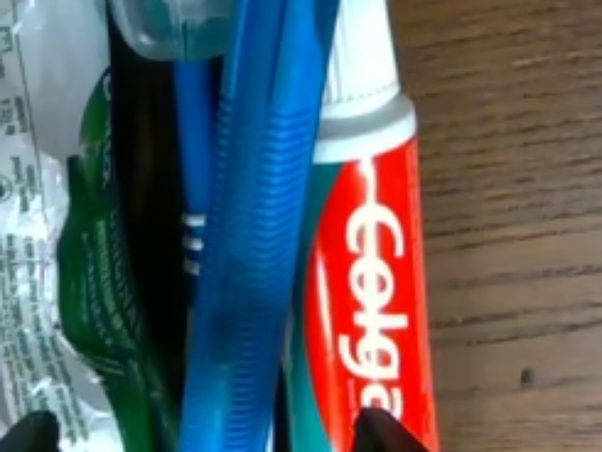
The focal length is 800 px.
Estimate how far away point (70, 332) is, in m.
0.104
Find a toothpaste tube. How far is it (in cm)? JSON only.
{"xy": [362, 325], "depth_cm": 10.6}
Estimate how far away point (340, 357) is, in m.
0.108
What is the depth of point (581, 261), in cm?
12.5
